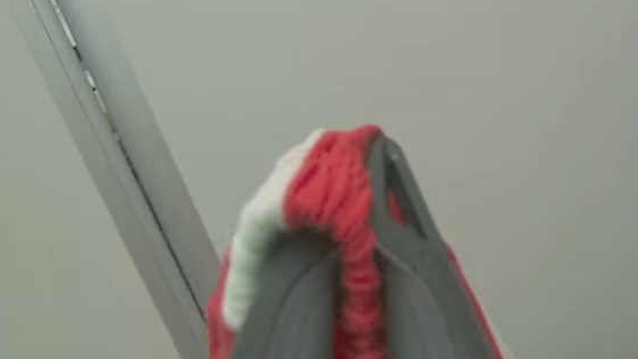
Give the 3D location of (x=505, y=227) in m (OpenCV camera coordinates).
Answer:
(0.239, 0.062, 0.706)

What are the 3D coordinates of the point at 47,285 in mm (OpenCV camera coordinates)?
(-234, 90, 517)

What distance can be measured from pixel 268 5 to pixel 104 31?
0.162m

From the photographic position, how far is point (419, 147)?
650 millimetres

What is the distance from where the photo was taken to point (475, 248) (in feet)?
2.258

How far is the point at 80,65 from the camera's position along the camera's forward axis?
1.718 ft

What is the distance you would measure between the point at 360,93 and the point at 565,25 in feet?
1.111

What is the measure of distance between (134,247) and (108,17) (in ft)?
0.706

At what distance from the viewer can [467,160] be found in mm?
681

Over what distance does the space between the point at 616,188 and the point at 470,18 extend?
0.338m

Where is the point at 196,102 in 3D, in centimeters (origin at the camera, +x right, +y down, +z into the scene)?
(-12.0, -7.6, 55.9)

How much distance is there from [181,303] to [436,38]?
40.9 cm

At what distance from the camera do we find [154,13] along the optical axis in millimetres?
540

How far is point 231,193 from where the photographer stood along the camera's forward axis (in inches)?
22.61

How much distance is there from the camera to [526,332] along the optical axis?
2.366 ft

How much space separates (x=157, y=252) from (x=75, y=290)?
0.075m

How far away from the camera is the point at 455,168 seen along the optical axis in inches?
26.53

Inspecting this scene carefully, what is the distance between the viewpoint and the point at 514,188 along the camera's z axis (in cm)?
70.8
